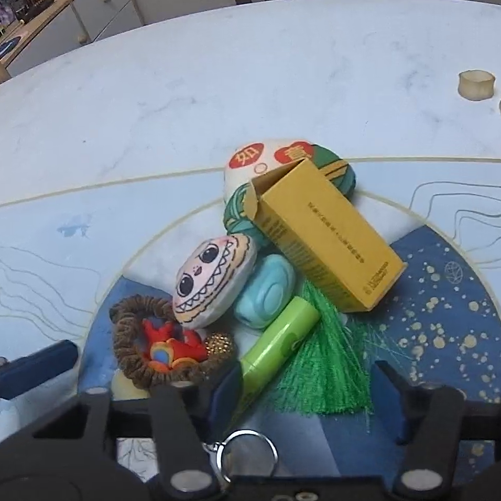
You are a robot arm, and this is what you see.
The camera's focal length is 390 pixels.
**Question:** If I want to set a napkin beside the skull-face plush at (212,275) on the side facing the lime-green tube at (288,330), which side of the skull-face plush at (212,275) is that in the image, left or right?
**Answer:** Right.

**Question:** Which direction, right or left, would the lime-green tube at (288,330) need to go to end up on the other side of the skull-face plush at (212,275) as seen by the camera?
**Answer:** Left.

